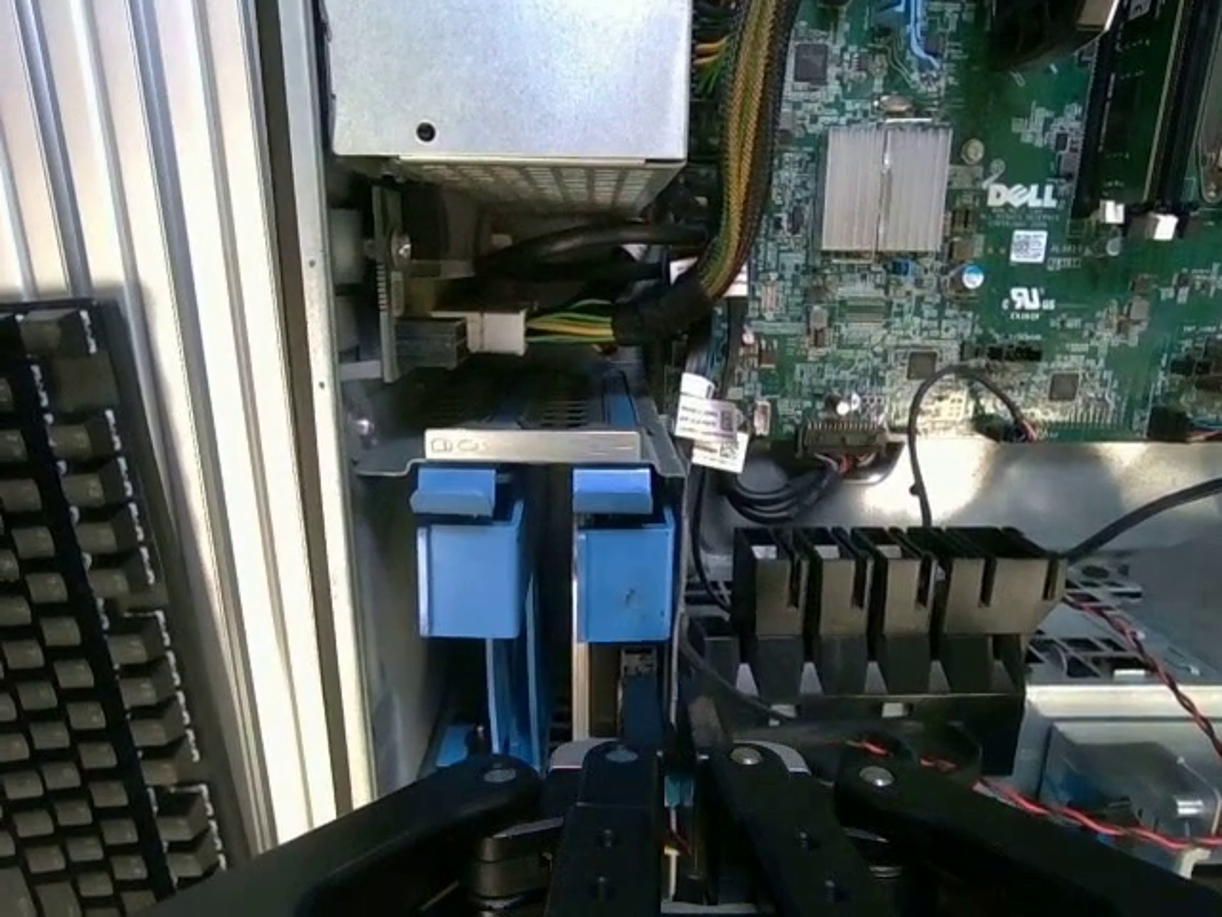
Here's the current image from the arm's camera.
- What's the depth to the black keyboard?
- Close to 0.307m.
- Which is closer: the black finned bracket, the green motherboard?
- The black finned bracket, it seems.
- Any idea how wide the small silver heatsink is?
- My estimate is 0.045m.
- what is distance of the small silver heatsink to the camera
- The depth is 0.267m.
